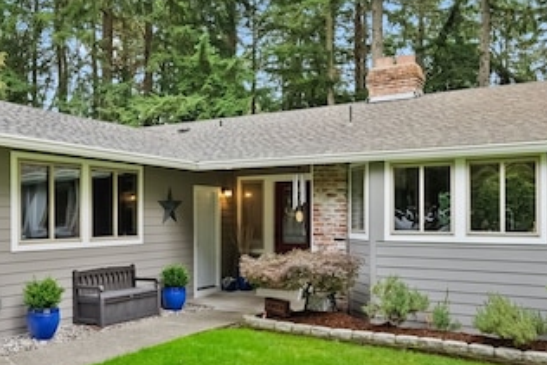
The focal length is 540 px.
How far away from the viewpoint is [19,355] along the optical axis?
240 inches

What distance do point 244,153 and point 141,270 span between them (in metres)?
2.93

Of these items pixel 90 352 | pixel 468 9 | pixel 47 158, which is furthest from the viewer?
pixel 468 9

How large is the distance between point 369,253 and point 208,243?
3878 mm

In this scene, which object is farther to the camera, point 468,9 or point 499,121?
point 468,9

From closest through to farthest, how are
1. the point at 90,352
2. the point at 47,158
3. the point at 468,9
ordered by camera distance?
the point at 90,352 < the point at 47,158 < the point at 468,9

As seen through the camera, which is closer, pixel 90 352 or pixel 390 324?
pixel 90 352

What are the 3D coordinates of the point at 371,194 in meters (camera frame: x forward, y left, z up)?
(8.91, -1.52, -0.22)

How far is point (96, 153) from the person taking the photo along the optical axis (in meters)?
7.99

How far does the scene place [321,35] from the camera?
20179 mm

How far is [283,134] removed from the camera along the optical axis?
1138cm

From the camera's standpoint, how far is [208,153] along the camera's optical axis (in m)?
10.9

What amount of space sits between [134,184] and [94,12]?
39.0 ft

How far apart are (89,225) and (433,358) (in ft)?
17.7

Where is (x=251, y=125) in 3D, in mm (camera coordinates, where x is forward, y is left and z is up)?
(12864, 556, 1305)

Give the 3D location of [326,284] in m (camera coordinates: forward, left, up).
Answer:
(8.25, -0.77, -1.57)

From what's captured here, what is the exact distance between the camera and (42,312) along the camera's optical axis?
22.3 feet

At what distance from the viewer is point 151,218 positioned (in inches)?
386

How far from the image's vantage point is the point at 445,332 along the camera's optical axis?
789 centimetres

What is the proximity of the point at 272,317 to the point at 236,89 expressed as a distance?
40.5ft

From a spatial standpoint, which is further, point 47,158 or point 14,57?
point 14,57

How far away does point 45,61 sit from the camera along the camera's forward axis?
22244 mm

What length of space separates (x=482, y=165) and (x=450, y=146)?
0.55 m
